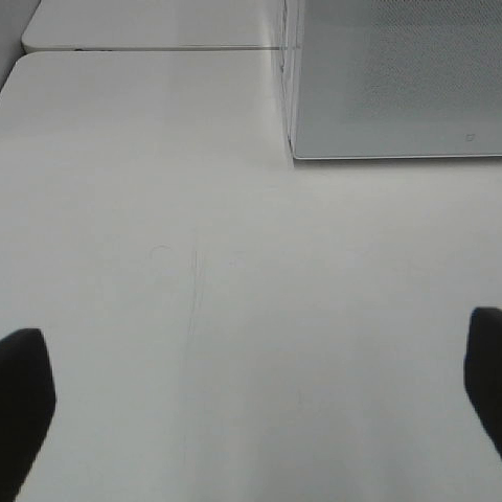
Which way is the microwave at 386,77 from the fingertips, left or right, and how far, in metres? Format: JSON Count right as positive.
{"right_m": 0.118}

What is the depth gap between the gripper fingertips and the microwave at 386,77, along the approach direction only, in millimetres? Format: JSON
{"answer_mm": 376}

